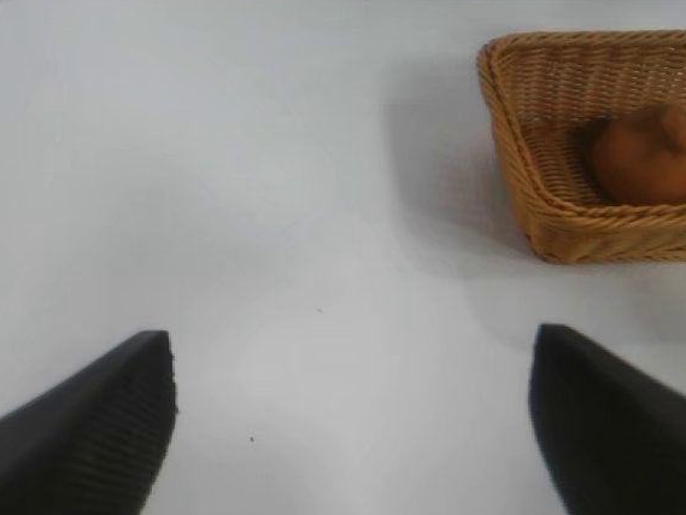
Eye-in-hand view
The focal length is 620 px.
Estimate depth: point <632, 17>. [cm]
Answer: About 65 centimeters.
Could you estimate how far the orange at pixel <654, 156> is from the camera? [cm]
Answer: About 44 centimeters.
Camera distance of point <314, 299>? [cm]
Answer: About 43 centimeters.
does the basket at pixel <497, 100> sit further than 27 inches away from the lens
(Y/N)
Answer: N.
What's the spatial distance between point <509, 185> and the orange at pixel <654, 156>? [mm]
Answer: About 116 millimeters.
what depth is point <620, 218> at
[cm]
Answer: About 36 centimeters.
